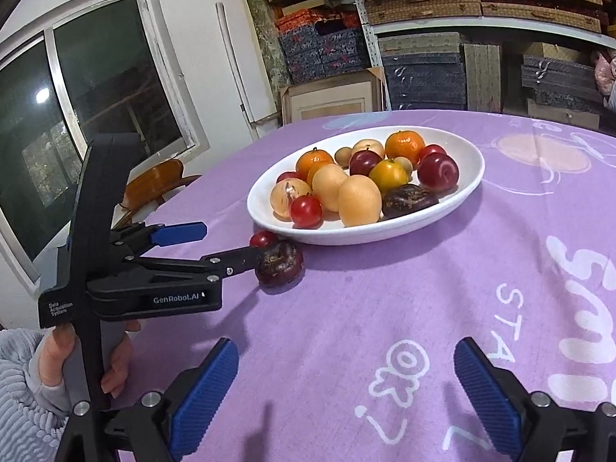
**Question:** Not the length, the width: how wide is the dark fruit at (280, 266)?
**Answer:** 4.1 centimetres.

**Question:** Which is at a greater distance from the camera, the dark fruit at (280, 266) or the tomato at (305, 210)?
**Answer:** The tomato.

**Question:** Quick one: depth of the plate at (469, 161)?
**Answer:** 26.2 centimetres.

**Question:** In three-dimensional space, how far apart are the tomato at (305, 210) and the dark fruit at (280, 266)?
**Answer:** 6.1 centimetres.

